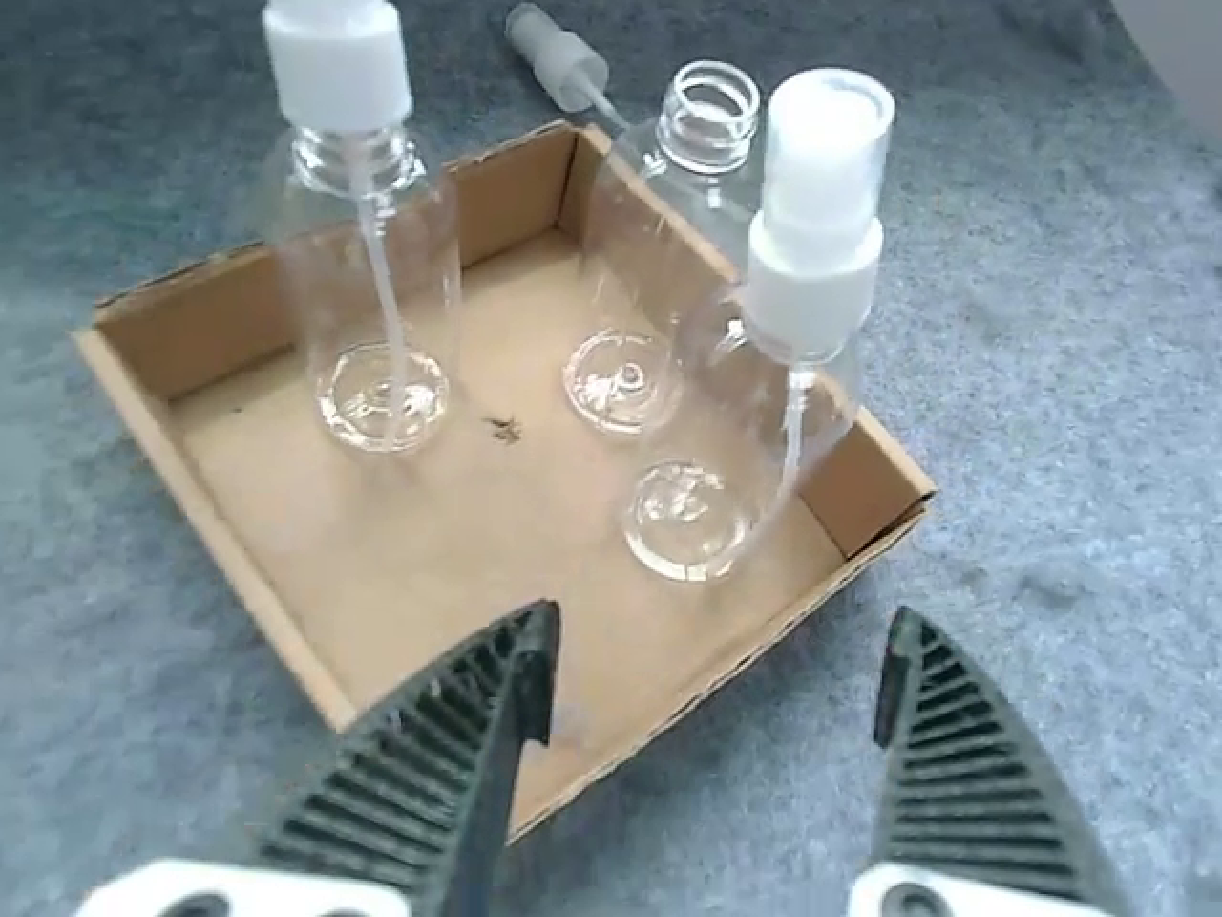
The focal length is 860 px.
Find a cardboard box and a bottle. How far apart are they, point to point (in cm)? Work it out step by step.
Cardboard box: at (367, 564), depth: about 23.0 cm
Bottle: at (363, 211), depth: about 16.9 cm
Difference in the image plane: about 7.9 cm
Depth difference = 23.0 - 16.9 = 6.1 cm
Distance = sqrt(difference in the image plane^2 + depth difference^2) = sqrt(7.9^2 + 6.1^2) = 10.0 cm
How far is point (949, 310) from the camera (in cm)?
31.5
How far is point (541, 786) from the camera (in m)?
0.21
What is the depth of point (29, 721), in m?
0.20
